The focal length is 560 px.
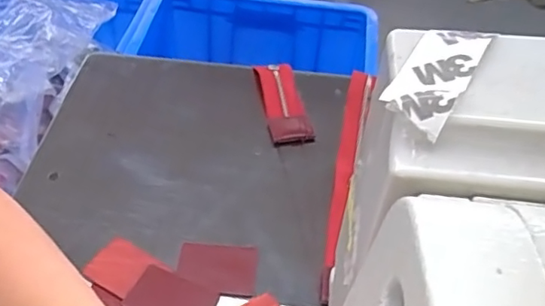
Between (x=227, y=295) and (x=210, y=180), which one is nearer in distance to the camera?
(x=227, y=295)

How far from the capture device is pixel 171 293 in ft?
1.183

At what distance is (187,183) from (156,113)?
0.269 feet

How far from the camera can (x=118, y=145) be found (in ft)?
1.463

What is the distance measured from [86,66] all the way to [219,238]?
220mm

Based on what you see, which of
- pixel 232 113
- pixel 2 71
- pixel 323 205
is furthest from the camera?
pixel 2 71

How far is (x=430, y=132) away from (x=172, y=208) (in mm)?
306

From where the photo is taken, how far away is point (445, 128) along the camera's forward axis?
12.5 cm

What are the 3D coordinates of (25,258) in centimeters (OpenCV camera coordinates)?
(-13.3, 5.6, 30.1)

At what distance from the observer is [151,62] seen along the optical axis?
1.683ft

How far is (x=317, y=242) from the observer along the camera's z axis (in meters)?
0.398

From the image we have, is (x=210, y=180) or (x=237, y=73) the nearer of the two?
(x=210, y=180)

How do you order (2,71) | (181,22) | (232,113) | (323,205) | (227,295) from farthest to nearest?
(181,22) > (2,71) > (232,113) > (323,205) > (227,295)

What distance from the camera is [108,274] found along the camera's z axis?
365 millimetres

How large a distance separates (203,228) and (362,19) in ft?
2.023

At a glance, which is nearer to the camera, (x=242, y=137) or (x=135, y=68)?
(x=242, y=137)

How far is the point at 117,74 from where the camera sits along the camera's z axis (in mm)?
502

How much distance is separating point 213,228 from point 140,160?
0.086 m

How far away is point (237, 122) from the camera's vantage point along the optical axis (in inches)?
18.59

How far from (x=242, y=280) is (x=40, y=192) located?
165mm

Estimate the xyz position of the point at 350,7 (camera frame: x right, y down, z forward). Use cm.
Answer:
(12.7, -23.6, 90.8)

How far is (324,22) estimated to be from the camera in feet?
3.058

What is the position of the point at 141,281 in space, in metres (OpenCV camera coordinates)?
(-0.084, 0.082, 0.363)
